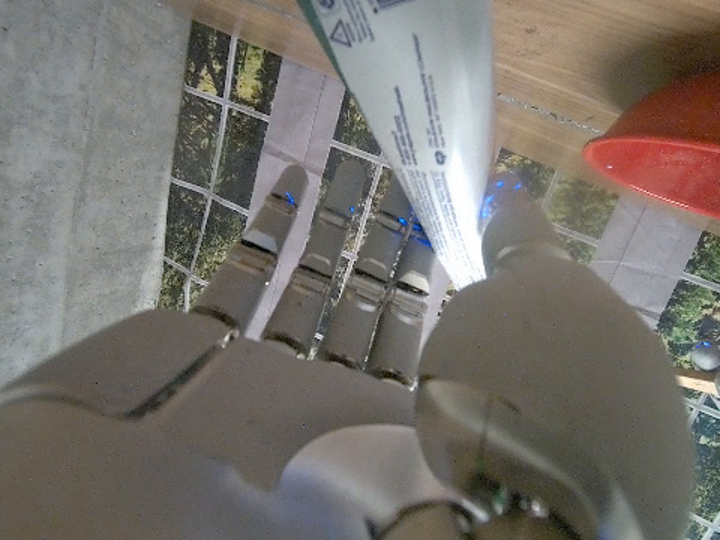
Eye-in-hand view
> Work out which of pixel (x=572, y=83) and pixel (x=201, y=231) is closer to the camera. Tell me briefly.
Pixel (x=572, y=83) is the nearer one.
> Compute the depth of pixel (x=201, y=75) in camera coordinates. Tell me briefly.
The camera is 79.3 cm from pixel (x=201, y=75).
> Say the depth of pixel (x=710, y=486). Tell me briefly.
Estimated at 58.9 cm.
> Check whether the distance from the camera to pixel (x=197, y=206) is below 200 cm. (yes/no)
Yes.
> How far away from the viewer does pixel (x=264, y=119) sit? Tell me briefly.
Looks like 76.8 cm.
